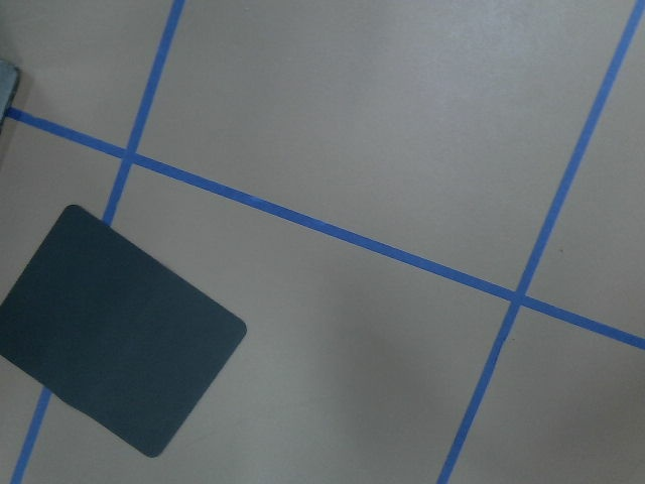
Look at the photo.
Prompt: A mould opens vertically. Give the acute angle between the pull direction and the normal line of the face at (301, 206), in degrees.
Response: 0

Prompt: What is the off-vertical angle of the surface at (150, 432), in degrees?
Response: 90

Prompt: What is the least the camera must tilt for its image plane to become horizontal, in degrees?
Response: 4

